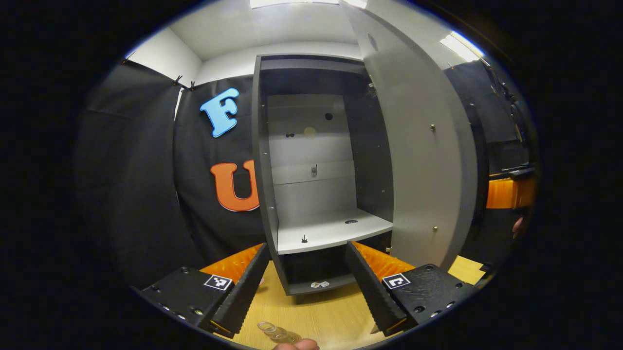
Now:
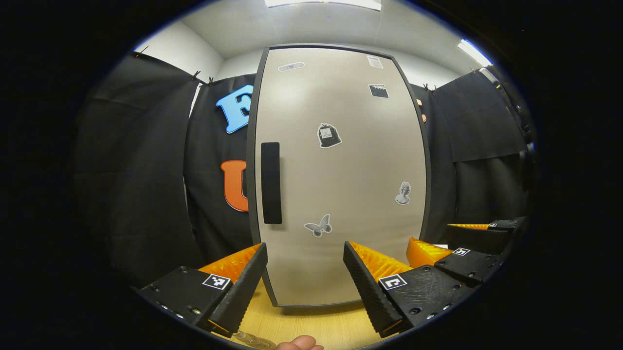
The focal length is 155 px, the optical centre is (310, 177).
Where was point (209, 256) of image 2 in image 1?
[209, 258]
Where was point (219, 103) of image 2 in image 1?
[203, 107]
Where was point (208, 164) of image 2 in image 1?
[197, 169]
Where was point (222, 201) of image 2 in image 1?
[216, 203]
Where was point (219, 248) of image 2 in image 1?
[219, 250]
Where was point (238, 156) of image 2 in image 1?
[228, 159]
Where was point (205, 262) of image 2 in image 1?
[206, 263]
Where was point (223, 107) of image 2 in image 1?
[207, 112]
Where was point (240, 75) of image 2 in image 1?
[221, 78]
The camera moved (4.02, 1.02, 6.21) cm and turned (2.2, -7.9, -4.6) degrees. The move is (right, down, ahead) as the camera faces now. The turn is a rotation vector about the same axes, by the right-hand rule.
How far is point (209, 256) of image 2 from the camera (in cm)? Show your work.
In image 1: (209, 258)
Lens distortion: too large to triangulate
Depth by eye: about 69.1 cm
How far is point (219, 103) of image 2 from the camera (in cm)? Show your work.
In image 1: (203, 107)
Lens distortion: too large to triangulate
Depth by eye: about 70.4 cm
